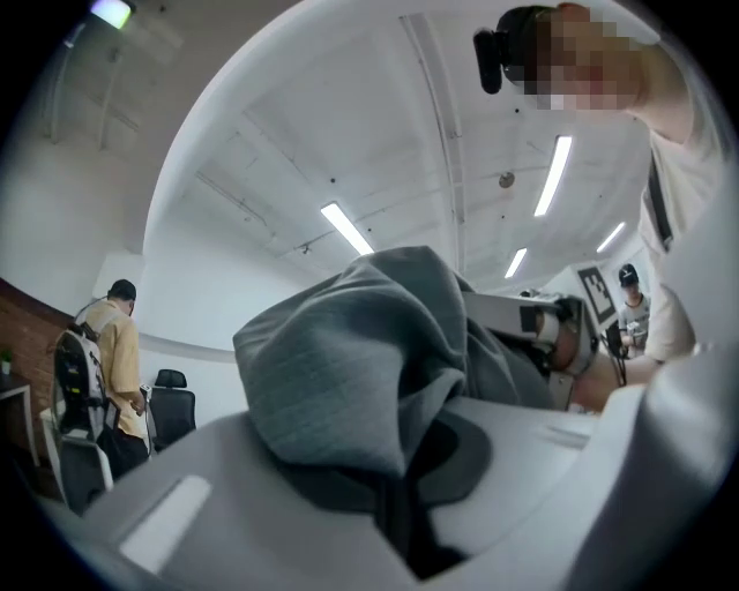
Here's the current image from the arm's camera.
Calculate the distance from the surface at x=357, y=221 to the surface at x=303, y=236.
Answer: About 3.3 ft
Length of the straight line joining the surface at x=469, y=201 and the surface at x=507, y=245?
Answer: About 7.3 ft
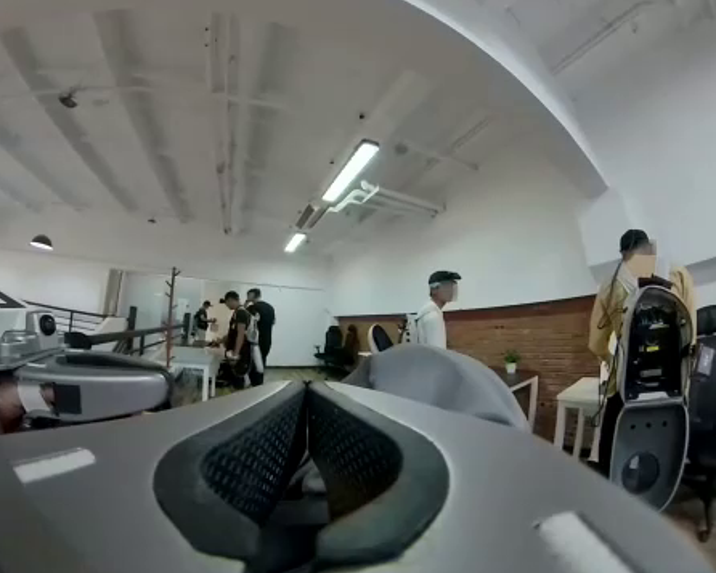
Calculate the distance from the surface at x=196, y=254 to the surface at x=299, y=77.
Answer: About 18.0 ft
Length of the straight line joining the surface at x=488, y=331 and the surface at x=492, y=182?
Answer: About 6.0 ft
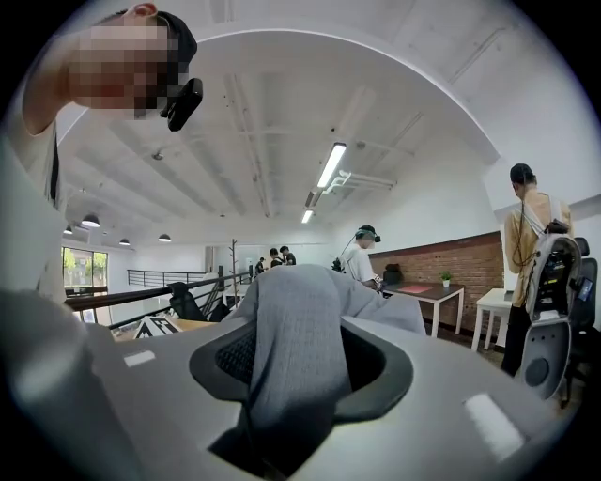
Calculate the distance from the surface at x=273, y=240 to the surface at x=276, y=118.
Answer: About 17.4 ft
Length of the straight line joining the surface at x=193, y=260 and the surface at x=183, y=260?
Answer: About 1.9 ft
